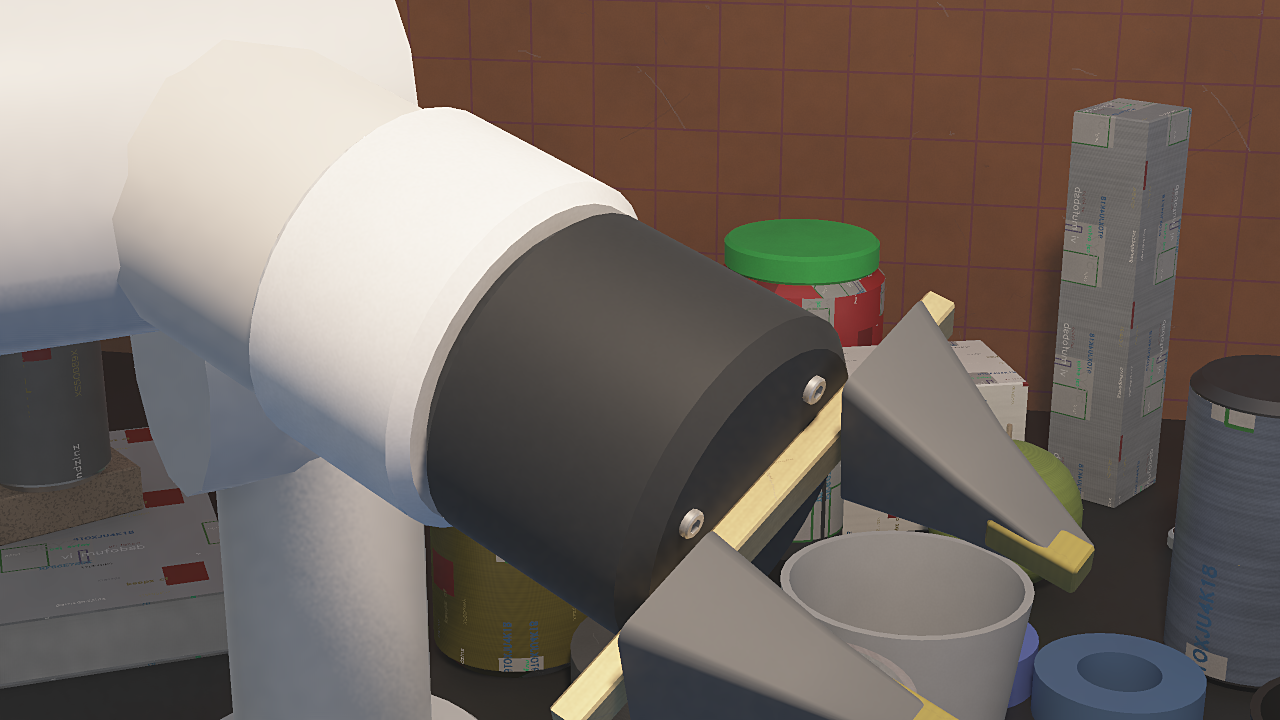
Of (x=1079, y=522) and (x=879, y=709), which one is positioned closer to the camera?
(x=879, y=709)

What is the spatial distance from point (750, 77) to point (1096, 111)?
29.2cm

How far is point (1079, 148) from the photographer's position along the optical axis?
2.870 feet

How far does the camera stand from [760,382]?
299 millimetres

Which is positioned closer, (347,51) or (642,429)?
(642,429)

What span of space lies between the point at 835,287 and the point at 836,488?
14.5cm

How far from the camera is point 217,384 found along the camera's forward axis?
51.8cm

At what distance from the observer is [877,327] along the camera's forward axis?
0.950 metres

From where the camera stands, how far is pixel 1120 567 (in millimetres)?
847

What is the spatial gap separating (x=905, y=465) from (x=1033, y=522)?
0.077 ft

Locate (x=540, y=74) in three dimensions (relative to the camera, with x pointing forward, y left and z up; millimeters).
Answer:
(1140, 61, 175)

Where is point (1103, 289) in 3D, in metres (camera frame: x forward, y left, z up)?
(0.884, -0.220, 0.034)

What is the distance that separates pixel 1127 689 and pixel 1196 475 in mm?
88

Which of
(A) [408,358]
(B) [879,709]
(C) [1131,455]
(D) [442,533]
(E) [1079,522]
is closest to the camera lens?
(B) [879,709]

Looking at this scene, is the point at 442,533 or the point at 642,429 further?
the point at 442,533

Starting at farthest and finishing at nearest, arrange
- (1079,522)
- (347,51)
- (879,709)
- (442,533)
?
1. (1079,522)
2. (442,533)
3. (347,51)
4. (879,709)

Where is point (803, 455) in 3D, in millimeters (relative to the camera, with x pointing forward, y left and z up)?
(319, -28, -16)

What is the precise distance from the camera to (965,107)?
3.607ft

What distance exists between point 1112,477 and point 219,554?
0.426 meters

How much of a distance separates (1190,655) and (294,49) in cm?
51.0

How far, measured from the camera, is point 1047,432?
1.010m

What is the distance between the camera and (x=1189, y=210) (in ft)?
3.591

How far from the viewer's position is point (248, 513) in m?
0.565
